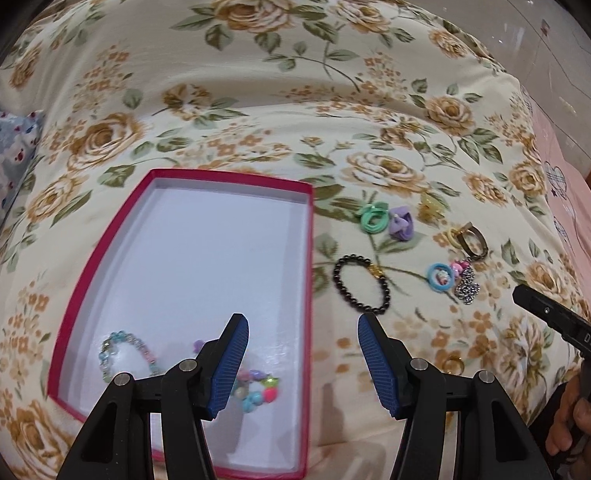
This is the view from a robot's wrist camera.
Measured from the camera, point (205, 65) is 366 millimetres away.
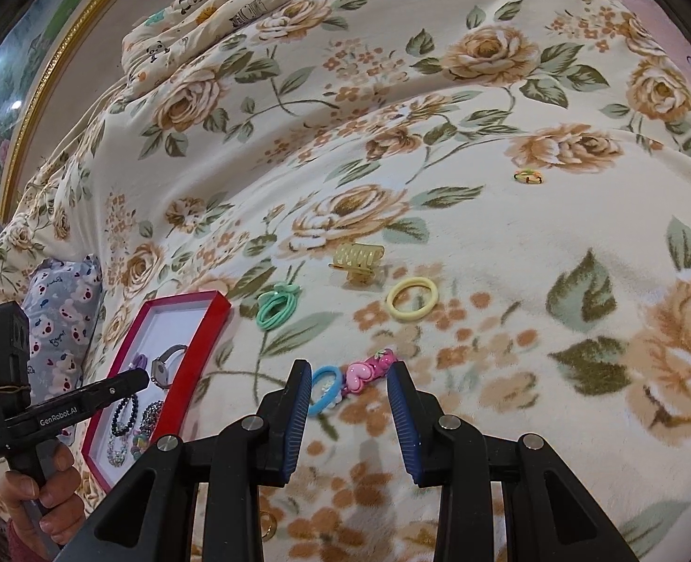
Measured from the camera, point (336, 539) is 112 millimetres away.
